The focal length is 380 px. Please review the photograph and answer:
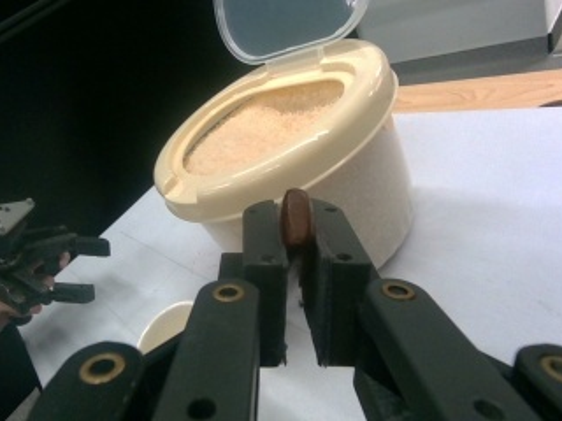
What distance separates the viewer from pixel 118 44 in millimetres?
1165

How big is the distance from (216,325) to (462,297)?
0.851ft

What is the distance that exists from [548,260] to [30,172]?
1206 millimetres

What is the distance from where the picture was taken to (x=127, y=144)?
4.065ft

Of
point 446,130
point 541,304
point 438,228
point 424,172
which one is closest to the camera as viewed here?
point 541,304

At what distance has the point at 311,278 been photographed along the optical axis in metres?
0.090

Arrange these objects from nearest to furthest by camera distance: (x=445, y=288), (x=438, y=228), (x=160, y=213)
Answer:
(x=445, y=288) → (x=438, y=228) → (x=160, y=213)

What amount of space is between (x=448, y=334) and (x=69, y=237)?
1.596ft

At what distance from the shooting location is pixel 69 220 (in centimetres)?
115.4

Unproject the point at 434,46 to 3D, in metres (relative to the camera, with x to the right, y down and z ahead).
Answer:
(0.744, -0.800, 1.899)

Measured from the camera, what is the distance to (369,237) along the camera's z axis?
283 mm

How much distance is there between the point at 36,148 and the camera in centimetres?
105.2

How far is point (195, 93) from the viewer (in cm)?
138.4

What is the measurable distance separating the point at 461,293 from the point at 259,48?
0.266m

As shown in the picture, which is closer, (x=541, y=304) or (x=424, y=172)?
(x=541, y=304)

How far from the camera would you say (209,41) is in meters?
1.384

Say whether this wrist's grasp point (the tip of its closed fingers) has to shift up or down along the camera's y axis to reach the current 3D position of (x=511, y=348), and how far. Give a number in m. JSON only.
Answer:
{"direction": "down", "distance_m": 0.077}

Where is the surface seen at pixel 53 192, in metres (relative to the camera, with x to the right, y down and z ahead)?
(-0.688, -0.056, 1.106)

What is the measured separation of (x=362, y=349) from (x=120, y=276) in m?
0.500

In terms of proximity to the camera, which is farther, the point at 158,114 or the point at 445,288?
the point at 158,114

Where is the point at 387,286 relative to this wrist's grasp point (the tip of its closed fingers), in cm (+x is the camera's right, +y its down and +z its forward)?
(1.9, 0.8, -3.9)

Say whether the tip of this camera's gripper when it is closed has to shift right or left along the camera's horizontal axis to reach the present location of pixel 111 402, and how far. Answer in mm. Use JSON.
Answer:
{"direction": "left", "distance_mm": 23}

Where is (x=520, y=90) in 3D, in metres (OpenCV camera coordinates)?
(0.272, -0.137, 0.451)

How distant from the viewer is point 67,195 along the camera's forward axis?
1.135 metres

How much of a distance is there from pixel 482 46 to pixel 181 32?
54.04 inches

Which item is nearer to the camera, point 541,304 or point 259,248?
point 259,248

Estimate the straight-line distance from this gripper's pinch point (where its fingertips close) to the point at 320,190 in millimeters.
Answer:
136
